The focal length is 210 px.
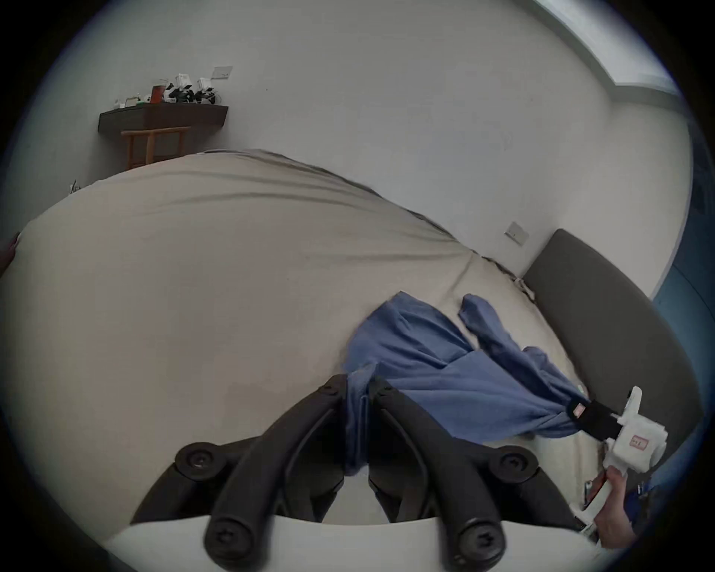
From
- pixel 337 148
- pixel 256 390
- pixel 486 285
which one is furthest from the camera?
pixel 337 148

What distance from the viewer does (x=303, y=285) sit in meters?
0.315

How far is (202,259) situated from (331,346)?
0.232 metres

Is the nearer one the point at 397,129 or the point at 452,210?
the point at 397,129

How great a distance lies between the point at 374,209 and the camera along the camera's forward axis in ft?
2.718

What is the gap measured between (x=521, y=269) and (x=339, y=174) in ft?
4.446

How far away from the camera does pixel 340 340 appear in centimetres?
26.4

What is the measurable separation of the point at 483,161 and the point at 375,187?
2.093 ft

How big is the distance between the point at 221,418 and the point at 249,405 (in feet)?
0.097

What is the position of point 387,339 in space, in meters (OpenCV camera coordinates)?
(0.040, 0.071, 0.277)

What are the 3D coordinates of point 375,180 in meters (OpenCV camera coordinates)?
(0.099, -0.587, 1.067)

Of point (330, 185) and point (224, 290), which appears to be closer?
point (224, 290)

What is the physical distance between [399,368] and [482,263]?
1.013 metres

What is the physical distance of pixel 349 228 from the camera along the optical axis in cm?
55.3

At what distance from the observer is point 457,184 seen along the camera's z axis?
3.292 feet

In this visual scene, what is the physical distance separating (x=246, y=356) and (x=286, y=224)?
12.71 inches

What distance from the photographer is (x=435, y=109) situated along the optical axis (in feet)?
2.594

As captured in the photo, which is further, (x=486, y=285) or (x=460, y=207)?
(x=460, y=207)

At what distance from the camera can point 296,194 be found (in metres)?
0.599

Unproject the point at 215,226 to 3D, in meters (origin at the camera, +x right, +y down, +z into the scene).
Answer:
(-0.265, -0.112, 0.329)

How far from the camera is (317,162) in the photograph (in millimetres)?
1049

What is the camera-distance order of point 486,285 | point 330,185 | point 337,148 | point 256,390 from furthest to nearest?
point 337,148
point 330,185
point 486,285
point 256,390

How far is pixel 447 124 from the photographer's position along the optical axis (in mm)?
826
